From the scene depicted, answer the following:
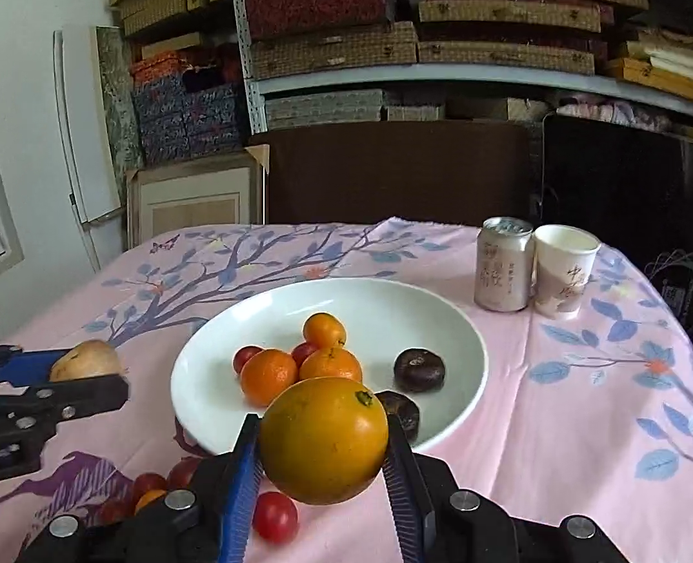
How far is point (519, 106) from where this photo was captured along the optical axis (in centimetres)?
104.9

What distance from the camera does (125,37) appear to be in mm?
1258

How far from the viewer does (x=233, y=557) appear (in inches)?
2.40

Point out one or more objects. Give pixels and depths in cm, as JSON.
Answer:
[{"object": "orange-yellow fruit", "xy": [325, 439], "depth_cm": 9.5}]

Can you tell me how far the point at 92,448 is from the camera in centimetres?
26.2

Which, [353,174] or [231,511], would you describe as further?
[353,174]

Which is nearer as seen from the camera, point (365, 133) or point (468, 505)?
point (468, 505)

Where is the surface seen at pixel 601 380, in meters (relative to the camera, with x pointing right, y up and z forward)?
(0.220, -0.077, 0.283)

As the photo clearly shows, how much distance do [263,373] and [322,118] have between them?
3.681 ft

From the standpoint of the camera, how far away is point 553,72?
92.4cm

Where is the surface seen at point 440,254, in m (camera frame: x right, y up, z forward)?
(0.130, 0.039, 0.543)

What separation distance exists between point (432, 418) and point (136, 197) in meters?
1.525

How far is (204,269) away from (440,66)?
0.907m

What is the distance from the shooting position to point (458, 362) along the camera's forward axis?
309mm

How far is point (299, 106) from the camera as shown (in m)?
1.233

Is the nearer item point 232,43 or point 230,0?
point 230,0

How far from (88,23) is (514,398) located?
1.800m

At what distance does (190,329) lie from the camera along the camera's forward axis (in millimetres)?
418
